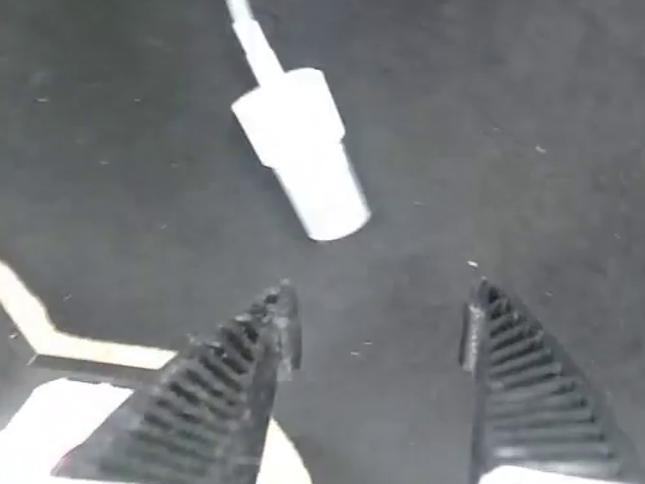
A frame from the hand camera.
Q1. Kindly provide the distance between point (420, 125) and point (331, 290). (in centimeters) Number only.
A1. 5.8

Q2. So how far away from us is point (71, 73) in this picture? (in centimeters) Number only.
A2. 16.1

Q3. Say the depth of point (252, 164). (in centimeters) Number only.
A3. 16.9

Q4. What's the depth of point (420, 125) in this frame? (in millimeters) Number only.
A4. 165

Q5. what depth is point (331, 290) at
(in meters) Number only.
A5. 0.186

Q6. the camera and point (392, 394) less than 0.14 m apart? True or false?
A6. False

